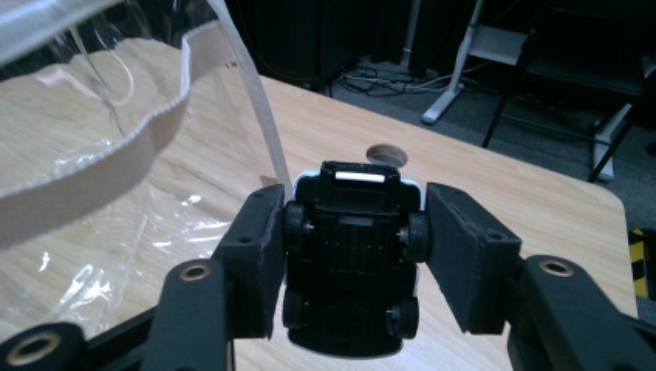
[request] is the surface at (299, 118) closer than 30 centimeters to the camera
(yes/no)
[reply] No.
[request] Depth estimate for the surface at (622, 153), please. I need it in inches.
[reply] 60.9 inches.
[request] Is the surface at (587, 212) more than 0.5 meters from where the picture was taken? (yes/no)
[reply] No.
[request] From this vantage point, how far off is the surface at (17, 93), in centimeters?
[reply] 46.8 centimeters.
